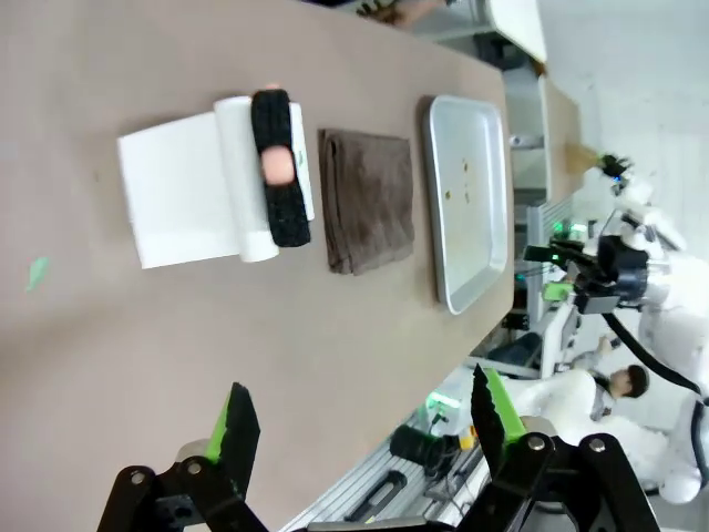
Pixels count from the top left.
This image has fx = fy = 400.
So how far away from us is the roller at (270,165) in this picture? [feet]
0.6 feet

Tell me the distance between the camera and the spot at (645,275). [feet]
1.4 feet

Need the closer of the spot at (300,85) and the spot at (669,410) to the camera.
the spot at (300,85)

